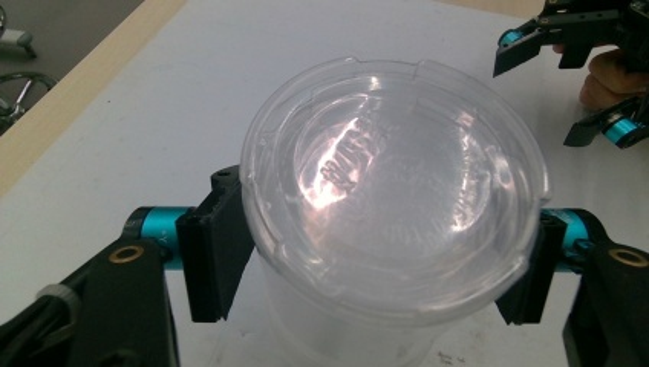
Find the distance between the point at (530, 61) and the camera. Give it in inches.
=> About 13.7 in from the camera.
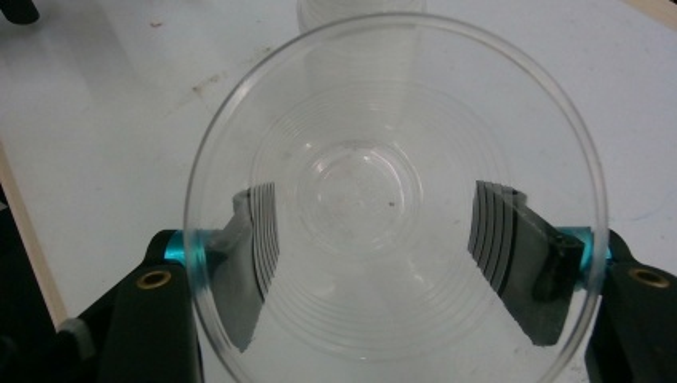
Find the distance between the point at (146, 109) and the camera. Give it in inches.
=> About 10.6 in from the camera.
